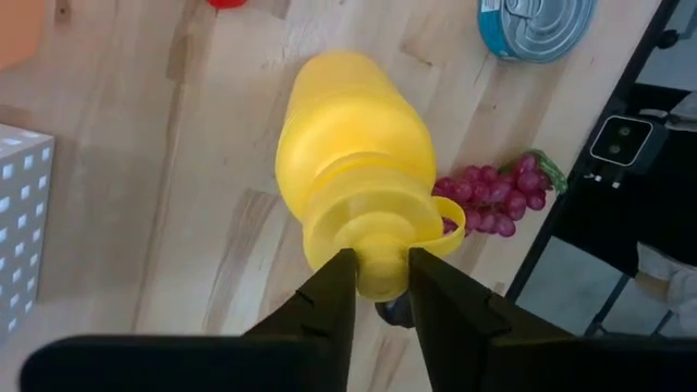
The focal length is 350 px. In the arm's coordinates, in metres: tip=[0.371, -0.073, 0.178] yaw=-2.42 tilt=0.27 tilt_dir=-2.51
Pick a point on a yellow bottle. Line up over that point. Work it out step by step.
Yellow bottle: at (354, 156)
Where the gripper would land: (384, 260)
Error right in the image ≈ -0.001 m
Error up in the image ≈ 0.026 m
Image right, in the arm's axes = (cos(yaw), sin(yaw)) = (cos(-2.42), sin(-2.42)) = (-0.751, -0.661)
Image up, in the arm's axes = (-sin(yaw), cos(yaw)) = (0.661, -0.751)
Move = error right × image right + error up × image up = -0.001 × (-0.751, -0.661) + 0.026 × (0.661, -0.751) = (0.018, -0.019) m
Target = tip + move = (0.371, -0.073) + (0.018, -0.019) = (0.389, -0.092) m
Length of the move = √(0.018² + (-0.019)²) = 0.026 m
Lined up before moving (within 0.02 m)? 0.026 ≥ 0.02, so no
